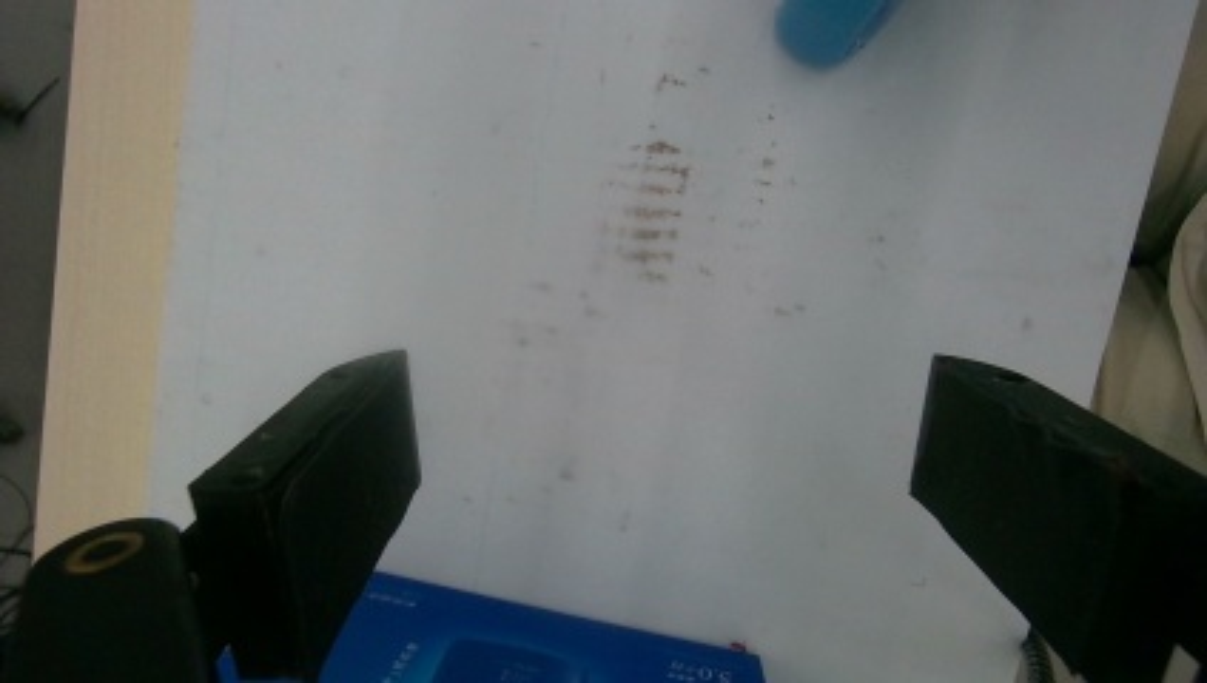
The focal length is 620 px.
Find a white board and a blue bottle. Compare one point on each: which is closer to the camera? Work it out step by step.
White board: pixel (673, 234), depth ≈ 31.9 cm
Blue bottle: pixel (824, 27), depth ≈ 26.4 cm
Comparison: 26.4 < 31.9
Answer: blue bottle
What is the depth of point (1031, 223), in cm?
30.5
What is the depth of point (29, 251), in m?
1.105
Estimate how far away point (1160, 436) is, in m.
0.408
